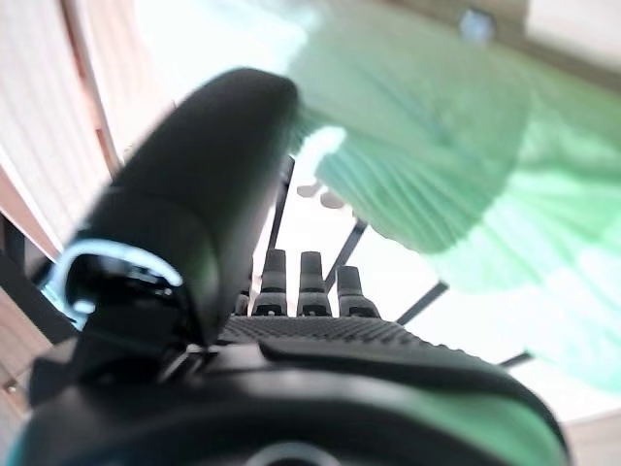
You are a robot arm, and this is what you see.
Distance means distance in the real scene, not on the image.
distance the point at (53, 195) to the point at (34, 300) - 20.7 centimetres
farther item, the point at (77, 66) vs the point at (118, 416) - the point at (77, 66)
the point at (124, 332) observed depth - 5.0 centimetres
